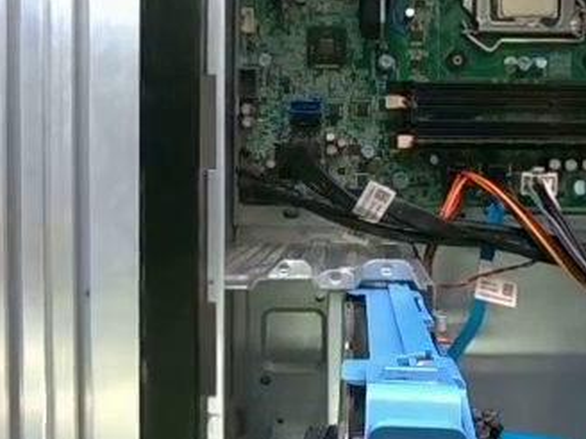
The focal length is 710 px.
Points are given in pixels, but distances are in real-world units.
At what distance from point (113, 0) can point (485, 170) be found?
231 mm

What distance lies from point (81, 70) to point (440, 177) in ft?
0.699

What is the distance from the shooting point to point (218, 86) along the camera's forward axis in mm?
238

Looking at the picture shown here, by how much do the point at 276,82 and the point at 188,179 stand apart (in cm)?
16.2

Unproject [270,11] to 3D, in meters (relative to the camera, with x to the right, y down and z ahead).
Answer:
(-0.012, -0.113, 0.381)

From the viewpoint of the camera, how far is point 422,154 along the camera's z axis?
376 mm

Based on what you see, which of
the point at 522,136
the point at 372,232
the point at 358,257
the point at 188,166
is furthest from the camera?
the point at 522,136

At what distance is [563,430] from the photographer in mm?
402

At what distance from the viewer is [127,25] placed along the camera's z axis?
409 millimetres

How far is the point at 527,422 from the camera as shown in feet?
1.323

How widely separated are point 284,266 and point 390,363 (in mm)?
107

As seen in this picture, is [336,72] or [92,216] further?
[92,216]

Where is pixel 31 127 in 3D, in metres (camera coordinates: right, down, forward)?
(-0.150, -0.054, 0.419)

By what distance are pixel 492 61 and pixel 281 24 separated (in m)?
0.116

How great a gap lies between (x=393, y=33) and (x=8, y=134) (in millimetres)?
228

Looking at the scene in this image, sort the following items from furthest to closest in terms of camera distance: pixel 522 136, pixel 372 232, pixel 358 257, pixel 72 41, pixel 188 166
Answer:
pixel 72 41 → pixel 522 136 → pixel 372 232 → pixel 358 257 → pixel 188 166

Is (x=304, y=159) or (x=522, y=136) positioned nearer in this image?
(x=304, y=159)

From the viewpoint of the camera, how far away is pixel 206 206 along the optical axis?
0.239 metres

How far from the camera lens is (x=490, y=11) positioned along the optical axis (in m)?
0.368

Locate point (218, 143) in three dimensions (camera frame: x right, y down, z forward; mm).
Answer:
(-24, -26, 239)

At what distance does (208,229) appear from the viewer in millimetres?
241

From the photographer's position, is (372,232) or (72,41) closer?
(372,232)

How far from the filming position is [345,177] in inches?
15.03
